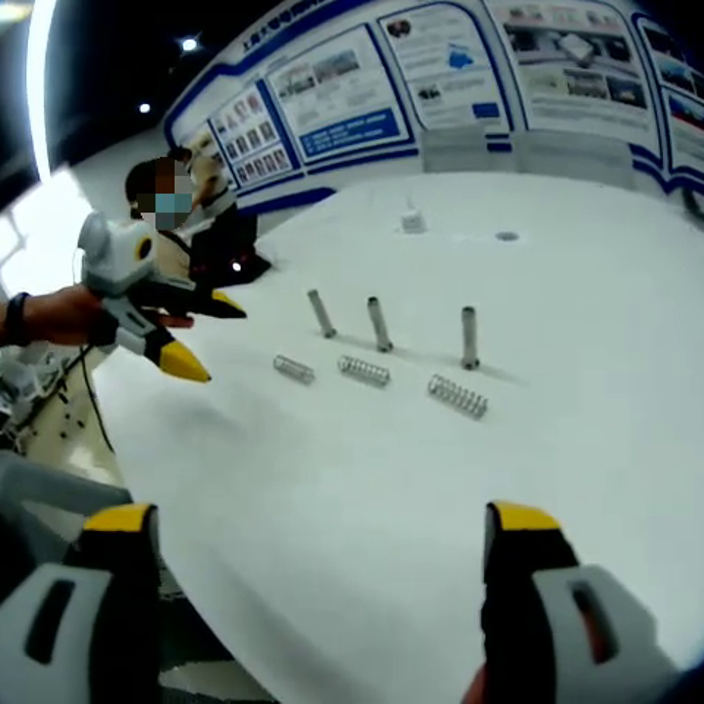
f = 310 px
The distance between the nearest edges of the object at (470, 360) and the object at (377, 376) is 2.6 in.
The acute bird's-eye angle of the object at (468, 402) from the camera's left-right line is 46 deg.
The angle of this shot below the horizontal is 38 deg.
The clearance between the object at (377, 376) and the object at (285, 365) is 1.1 in.
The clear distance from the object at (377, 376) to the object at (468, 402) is 1.5 in.
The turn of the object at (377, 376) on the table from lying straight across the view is 38 deg.
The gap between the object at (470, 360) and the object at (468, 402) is 1.1 in.
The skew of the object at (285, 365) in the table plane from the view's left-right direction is 38 deg.
